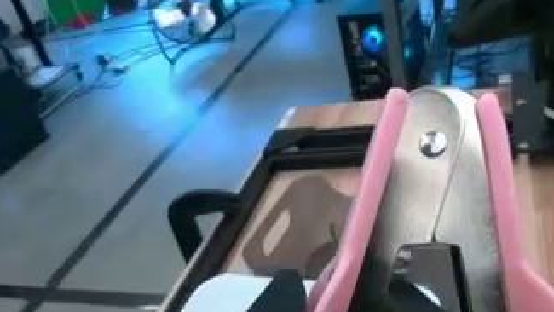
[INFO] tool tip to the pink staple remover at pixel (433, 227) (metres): 0.02
